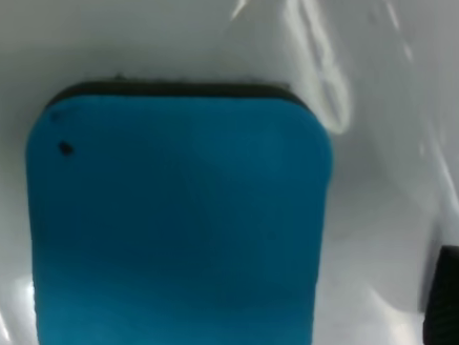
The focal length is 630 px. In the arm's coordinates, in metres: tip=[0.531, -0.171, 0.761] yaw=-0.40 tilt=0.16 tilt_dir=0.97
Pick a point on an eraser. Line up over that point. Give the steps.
Eraser: pixel (174, 251)
Where the gripper would land: (170, 322)
Error right in the image ≈ 0.000 m
Error up in the image ≈ 0.017 m
Image right, in the arm's axes = (cos(yaw), sin(yaw)) = (cos(-0.40), sin(-0.40)) = (0.921, -0.389)
Image up, in the arm's axes = (-sin(yaw), cos(yaw)) = (0.389, 0.921)
Move = error right × image right + error up × image up = 0.000 × (0.921, -0.389) + 0.017 × (0.389, 0.921) = (0.007, 0.016) m
New position = tip + move = (0.531, -0.171) + (0.007, 0.016) = (0.538, -0.155) m
Length of the move = √(0.007² + 0.016²) = 0.017 m
Lined up already (within 0.02 m)? 0.017 < 0.02, so yes
